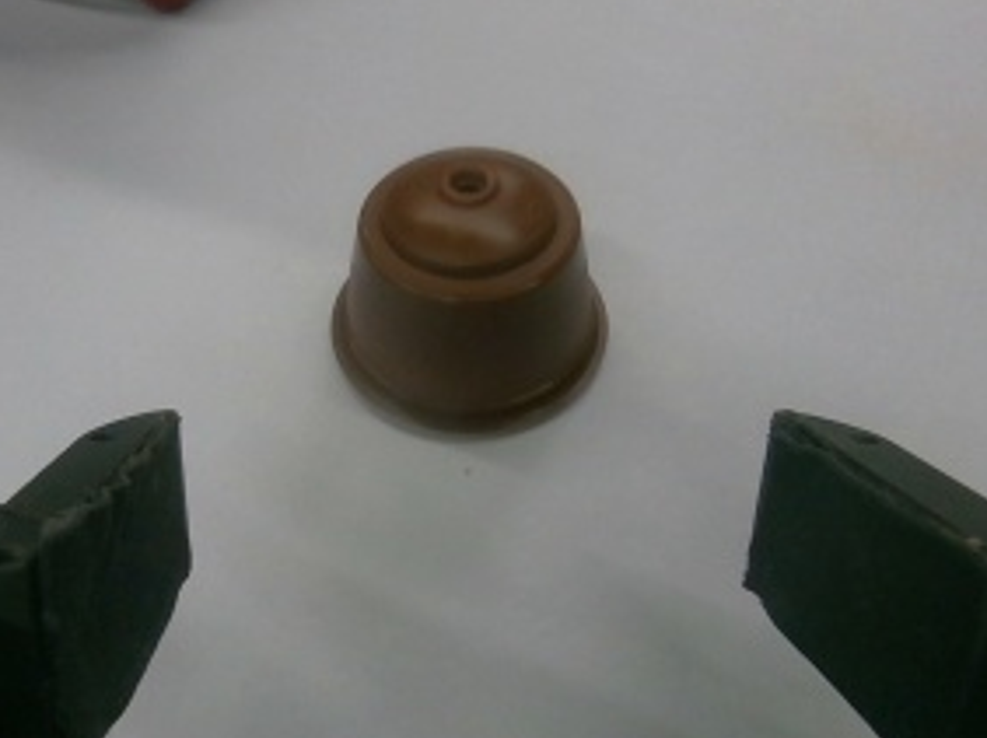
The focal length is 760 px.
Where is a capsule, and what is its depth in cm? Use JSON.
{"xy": [467, 288], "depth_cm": 11.9}
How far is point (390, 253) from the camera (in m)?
0.12
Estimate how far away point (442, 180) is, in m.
0.12
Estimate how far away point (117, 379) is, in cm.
15.3
